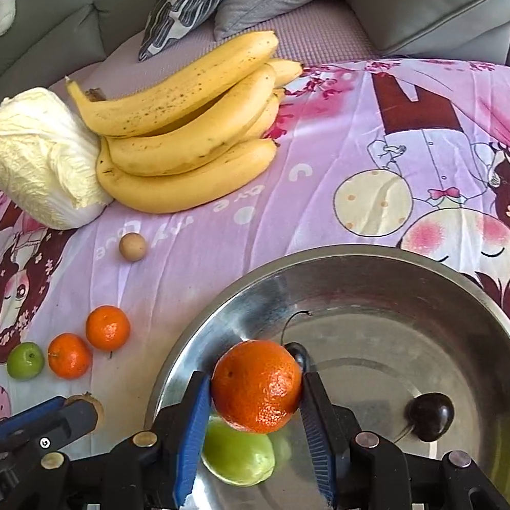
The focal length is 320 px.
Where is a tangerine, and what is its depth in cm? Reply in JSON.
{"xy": [256, 381], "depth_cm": 10.8}
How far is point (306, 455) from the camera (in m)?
0.171
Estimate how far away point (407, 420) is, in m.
0.159
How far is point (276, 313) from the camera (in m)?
0.200
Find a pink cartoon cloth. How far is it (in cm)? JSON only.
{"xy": [466, 166], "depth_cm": 19.7}
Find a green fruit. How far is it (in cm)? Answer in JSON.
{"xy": [25, 362], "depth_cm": 24.6}
